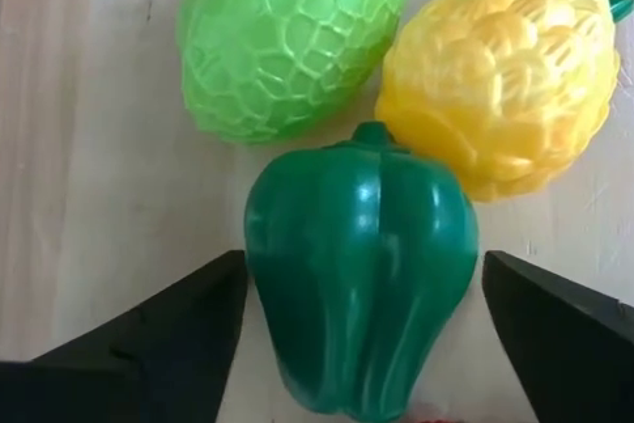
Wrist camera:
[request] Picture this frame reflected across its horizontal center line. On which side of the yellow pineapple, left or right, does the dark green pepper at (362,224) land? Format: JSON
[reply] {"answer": "left"}
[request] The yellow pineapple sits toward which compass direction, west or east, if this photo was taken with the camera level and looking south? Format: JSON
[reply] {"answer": "west"}
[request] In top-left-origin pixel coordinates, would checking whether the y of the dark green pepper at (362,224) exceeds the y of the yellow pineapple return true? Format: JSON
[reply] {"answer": "yes"}
